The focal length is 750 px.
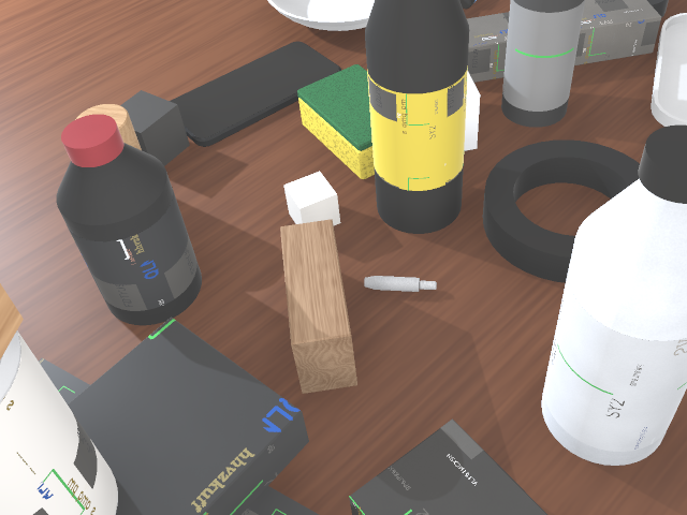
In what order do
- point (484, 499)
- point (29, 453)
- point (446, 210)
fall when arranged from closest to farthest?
point (29, 453)
point (484, 499)
point (446, 210)

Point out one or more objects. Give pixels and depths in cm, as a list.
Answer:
- phone (250, 92): 62.7 cm
- block (317, 307): 41.1 cm

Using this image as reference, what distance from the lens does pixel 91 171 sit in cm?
40.5

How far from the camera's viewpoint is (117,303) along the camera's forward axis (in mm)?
464

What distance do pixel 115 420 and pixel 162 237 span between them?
0.362 ft

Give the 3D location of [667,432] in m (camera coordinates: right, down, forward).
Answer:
(0.172, 0.093, 0.397)

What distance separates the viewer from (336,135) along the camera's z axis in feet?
1.81

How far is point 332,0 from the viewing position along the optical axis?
72.9 centimetres

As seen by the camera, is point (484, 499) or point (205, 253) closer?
point (484, 499)

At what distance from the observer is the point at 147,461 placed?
363 mm

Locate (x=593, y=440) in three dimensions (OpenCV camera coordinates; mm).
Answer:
(125, 92, 375)

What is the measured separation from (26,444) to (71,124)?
200 mm

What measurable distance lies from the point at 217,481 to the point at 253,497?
0.102 feet

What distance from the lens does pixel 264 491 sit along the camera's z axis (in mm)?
382

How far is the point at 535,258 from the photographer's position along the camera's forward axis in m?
0.47

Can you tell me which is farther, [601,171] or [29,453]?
[601,171]

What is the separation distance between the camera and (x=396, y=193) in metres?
0.49

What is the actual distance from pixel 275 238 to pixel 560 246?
19.1cm
